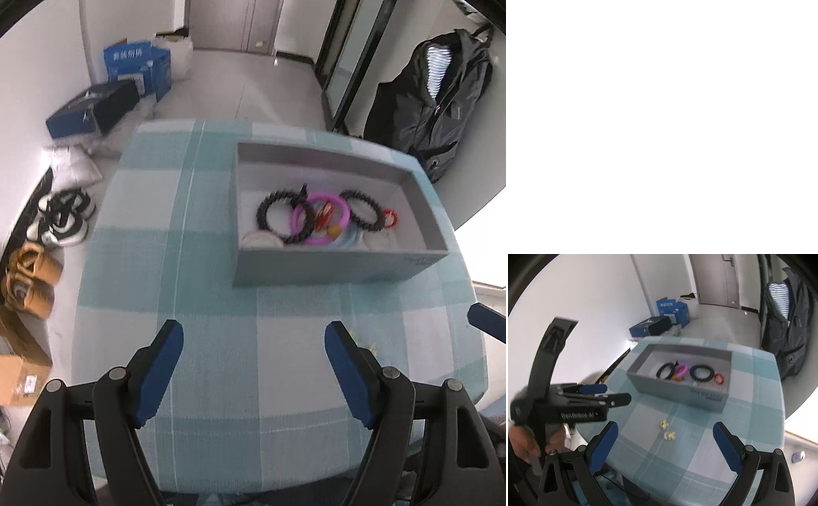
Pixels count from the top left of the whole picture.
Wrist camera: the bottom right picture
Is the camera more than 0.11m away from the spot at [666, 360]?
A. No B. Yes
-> B
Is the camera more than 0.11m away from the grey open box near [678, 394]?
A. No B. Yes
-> B
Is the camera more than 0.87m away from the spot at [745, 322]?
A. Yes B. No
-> A
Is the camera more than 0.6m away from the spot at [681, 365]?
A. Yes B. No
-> B
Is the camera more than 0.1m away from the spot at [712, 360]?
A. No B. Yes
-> B
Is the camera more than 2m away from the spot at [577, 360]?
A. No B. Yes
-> A
